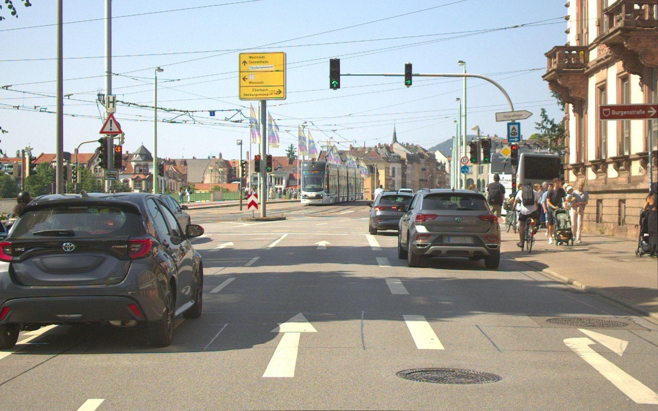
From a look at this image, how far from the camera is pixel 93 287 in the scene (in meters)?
10.3

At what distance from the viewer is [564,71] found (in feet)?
131

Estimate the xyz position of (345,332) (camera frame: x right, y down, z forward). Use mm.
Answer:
(197, 1352, 12180)

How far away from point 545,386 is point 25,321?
14.8 ft

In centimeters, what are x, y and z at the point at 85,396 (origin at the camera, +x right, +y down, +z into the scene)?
(-174, 140, 847)

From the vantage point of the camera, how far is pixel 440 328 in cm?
1262

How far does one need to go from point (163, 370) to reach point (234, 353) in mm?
958

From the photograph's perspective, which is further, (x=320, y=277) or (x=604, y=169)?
(x=604, y=169)

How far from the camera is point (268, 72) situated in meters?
57.1

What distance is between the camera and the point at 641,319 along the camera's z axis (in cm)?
1421

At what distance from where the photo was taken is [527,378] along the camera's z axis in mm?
9330

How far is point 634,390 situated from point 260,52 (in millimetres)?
49216

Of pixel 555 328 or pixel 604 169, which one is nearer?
pixel 555 328

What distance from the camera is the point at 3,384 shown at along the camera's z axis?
29.5 ft

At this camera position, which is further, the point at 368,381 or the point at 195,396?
the point at 368,381

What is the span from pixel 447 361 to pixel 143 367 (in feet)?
8.52

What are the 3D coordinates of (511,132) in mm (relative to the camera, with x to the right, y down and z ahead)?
(6883, -2563, 43828)

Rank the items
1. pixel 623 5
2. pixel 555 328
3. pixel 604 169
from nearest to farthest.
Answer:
pixel 555 328, pixel 623 5, pixel 604 169

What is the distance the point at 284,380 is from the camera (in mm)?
9170

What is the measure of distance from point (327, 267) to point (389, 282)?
10.1ft

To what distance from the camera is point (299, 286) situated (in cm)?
1795

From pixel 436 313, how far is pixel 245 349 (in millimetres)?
3952

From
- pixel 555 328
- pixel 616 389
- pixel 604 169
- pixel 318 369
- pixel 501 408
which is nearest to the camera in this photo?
pixel 501 408
